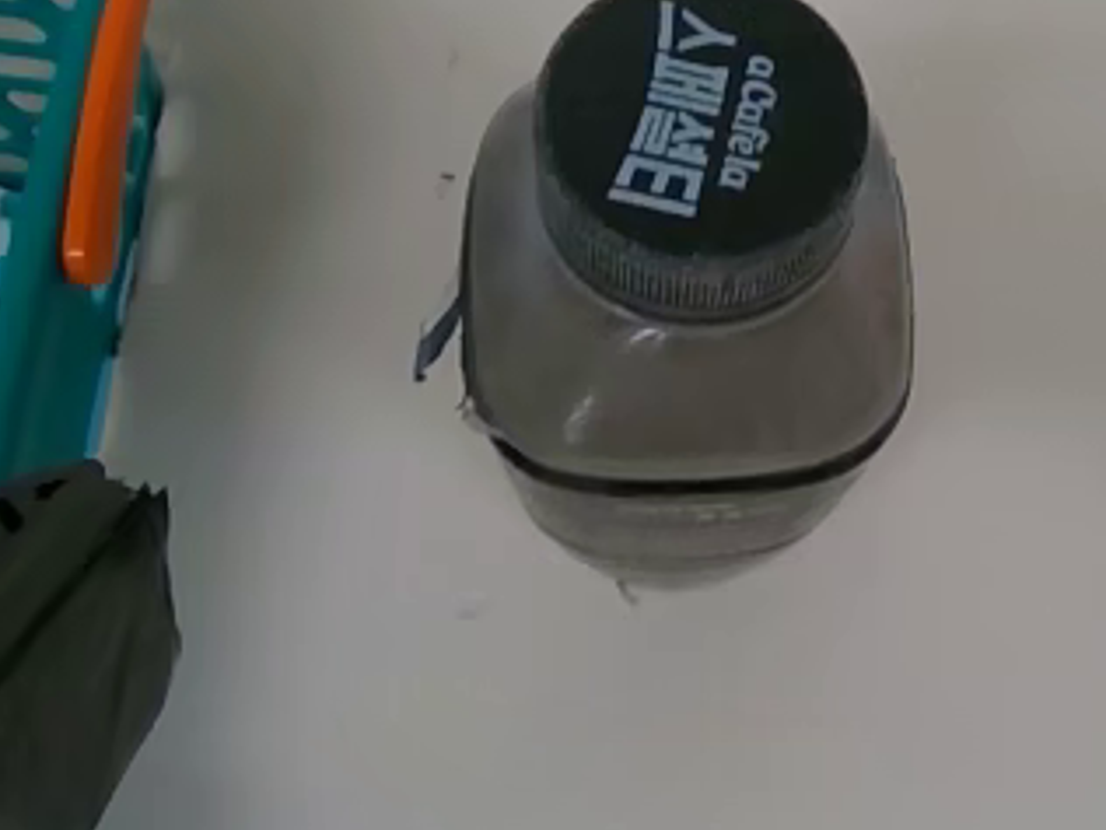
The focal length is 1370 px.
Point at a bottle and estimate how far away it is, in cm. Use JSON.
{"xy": [680, 239], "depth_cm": 15.3}
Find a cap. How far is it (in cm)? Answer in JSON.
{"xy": [705, 124], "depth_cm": 15.7}
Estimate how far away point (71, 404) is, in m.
0.28
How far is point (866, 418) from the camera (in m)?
0.19
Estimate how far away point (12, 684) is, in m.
0.09
